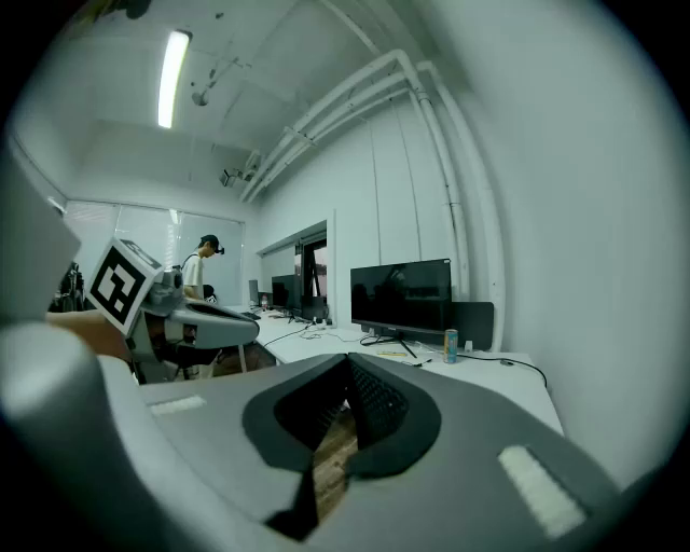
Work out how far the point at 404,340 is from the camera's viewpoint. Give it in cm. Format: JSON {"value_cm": 90.1}
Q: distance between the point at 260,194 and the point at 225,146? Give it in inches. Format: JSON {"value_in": 46.0}
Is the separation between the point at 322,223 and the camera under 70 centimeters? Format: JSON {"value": false}
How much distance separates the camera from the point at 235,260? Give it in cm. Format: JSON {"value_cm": 268.5}
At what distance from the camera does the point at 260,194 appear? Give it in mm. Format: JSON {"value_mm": 2968}
